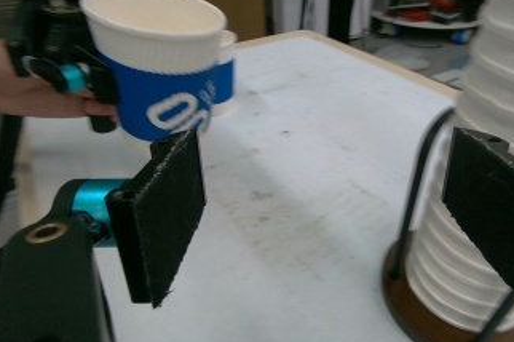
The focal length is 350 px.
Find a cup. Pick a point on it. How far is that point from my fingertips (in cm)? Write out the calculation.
Where the fingertips would meet: pixel (324, 189), depth ≈ 11.2 cm
Cup: pixel (176, 53), depth ≈ 18.4 cm
Forward = object depth - fingertip depth = 18.4 - 11.2 = 7.2 cm
Right of the fingertips ≈ -7.3 cm
Down from the fingertips ≈ -6.8 cm
Distance = sqrt(forward^2 + right^2 + down^2) = sqrt(7.2^2 + (-7.3)^2 + (-6.8)^2) = 12.3 cm
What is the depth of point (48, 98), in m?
0.297
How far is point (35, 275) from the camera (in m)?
0.056
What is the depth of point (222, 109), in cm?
45.6
